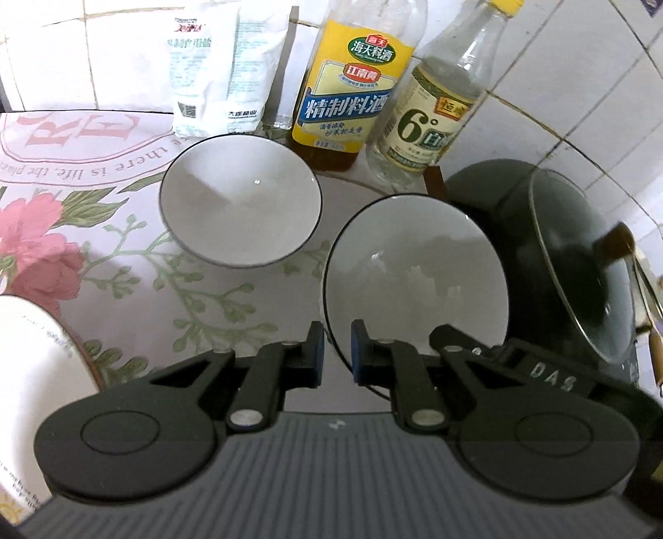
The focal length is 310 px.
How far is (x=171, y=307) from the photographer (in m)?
0.213

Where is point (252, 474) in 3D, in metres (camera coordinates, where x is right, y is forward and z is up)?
(-0.014, 0.043, -0.038)

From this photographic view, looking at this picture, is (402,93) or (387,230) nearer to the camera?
(387,230)

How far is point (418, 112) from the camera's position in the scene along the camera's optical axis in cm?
25.6

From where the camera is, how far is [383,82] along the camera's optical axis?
0.225m

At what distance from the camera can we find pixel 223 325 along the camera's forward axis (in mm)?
221

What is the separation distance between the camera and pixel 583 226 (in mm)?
265

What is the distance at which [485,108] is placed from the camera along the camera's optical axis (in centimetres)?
30.4

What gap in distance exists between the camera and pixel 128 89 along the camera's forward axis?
25.8 cm

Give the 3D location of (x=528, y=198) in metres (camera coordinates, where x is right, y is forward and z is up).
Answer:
(0.194, 0.262, 0.058)

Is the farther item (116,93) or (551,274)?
(116,93)

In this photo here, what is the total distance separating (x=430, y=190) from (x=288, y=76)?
0.696 feet

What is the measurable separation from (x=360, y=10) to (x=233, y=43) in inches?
4.46

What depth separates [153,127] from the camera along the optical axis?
0.912 ft

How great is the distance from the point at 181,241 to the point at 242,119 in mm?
151

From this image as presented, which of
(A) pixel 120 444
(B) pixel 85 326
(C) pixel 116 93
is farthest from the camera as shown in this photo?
(C) pixel 116 93

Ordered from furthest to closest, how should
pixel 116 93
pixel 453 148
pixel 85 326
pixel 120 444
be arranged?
pixel 453 148 → pixel 116 93 → pixel 85 326 → pixel 120 444

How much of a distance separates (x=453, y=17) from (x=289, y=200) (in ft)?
0.760

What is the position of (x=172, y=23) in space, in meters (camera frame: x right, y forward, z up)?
(-0.140, 0.181, 0.201)

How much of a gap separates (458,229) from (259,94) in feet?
0.699

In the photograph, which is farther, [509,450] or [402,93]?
[402,93]

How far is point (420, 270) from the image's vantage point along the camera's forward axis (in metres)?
0.195

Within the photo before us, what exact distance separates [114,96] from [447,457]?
1.385ft
